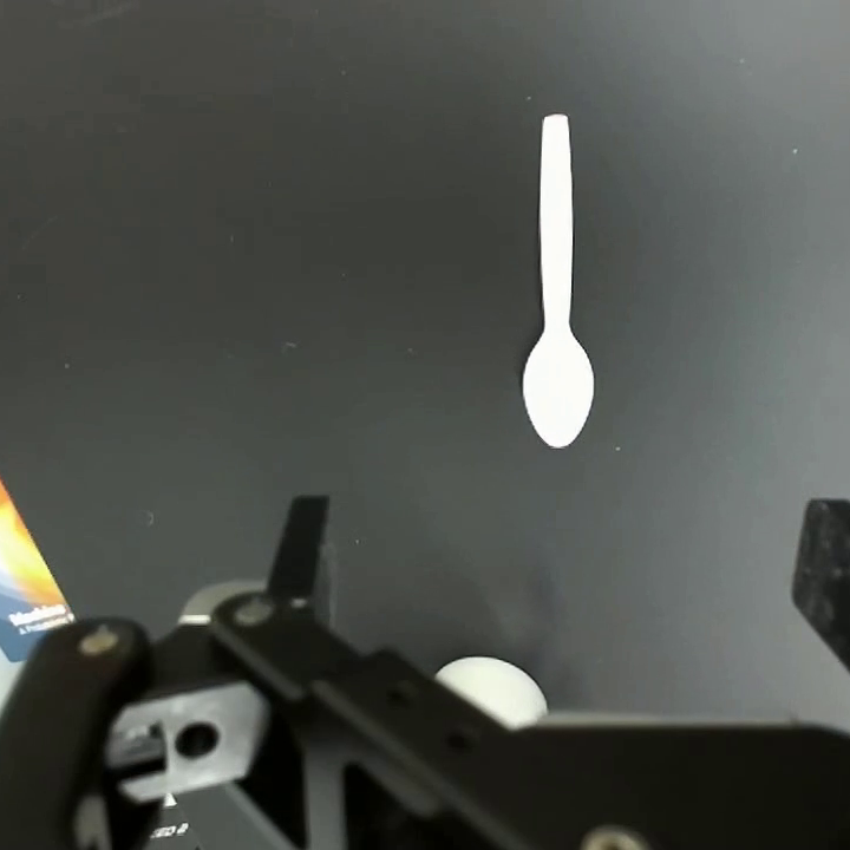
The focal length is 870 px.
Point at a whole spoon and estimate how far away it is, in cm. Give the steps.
Position in the image: (558, 384)
Edge pixels: (558, 115), (558, 448)
Apparent size = 448 − 115 = 333 px
Real size ≈ 15.1 cm
Distance = focal length × real size ÷ apparent size = 870 × 15.1 ÷ 333 = 39.5 cm
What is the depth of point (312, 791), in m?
0.098
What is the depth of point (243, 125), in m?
0.398
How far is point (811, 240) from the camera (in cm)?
36.6
